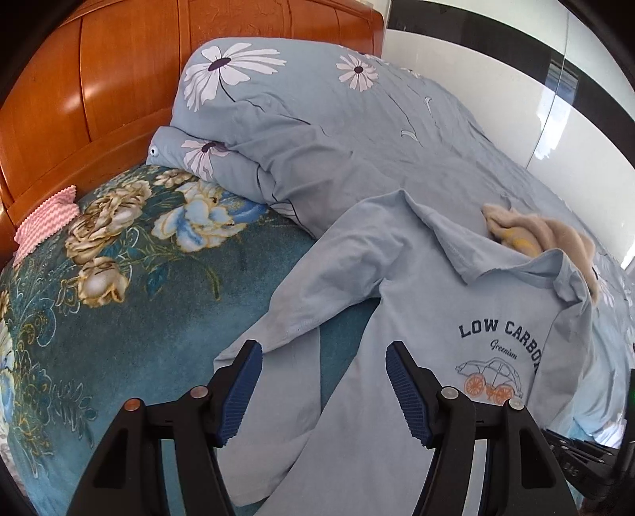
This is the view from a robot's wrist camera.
What distance separates the daisy-print duvet at (337, 131) from the camera in centimeters? Just the number.
Answer:
47.1
does point (224, 103) exceed 80 cm in distance from the camera
Answer:
No.
Give me the depth of the teal floral blanket at (131, 318). I need it in centimeters. Just the number.
Answer:
21.0
